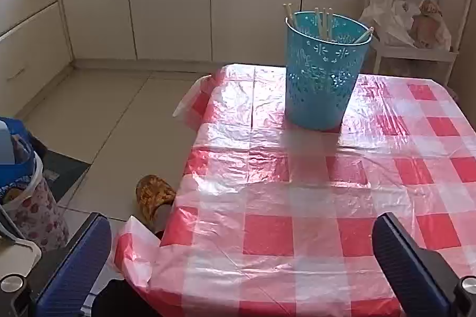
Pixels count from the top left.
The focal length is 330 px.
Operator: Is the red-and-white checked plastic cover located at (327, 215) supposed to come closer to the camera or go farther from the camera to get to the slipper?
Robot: Farther.
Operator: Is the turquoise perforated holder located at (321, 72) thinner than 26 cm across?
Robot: Yes.
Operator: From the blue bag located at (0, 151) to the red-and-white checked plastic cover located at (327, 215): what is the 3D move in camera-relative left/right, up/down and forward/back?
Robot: 64.7 cm to the right; 4.9 cm down; 21.5 cm back.
